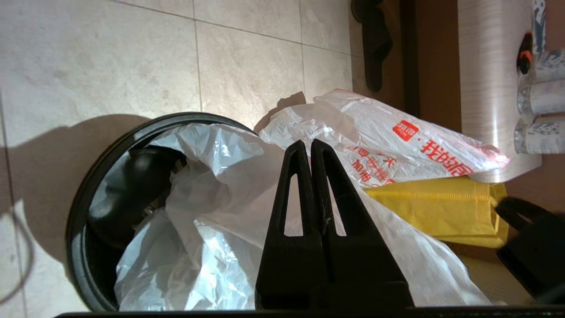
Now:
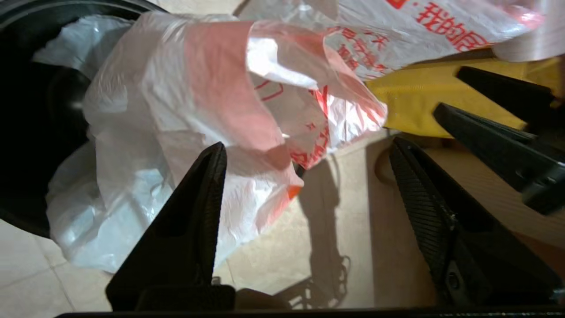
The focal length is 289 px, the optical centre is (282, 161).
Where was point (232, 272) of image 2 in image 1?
out of view
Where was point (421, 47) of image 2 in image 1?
[423, 169]
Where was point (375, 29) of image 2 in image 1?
[388, 153]
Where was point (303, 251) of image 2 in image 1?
out of view
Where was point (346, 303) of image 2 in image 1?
out of view
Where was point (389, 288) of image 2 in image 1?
out of view
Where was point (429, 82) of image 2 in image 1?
[415, 192]
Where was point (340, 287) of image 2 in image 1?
out of view
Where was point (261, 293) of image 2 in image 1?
out of view
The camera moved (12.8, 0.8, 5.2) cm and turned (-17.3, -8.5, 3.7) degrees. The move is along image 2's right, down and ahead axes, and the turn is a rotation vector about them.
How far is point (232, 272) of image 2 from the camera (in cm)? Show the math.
Same point in image 1: out of view, so can't triangulate
Depth ≈ 72.1 cm
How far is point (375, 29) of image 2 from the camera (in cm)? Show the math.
Same point in image 1: (388, 153)
Lens distortion: small
Corrected for the turn = (388, 153) rotated by (17.3, 8.5, -3.7) degrees = (445, 48)
Parallax in x = 445 - 375 = 70 px
Pixels from centre = 445 - 282 = 163 px
Depth = (focal length · move right - pixels from centre · move ahead) / parallax = (289 · 12.8 - 163 · 5.2) / 70 = (3699.2 - 847.6) / 70 = 2851.6 / 70 = 40.7 cm
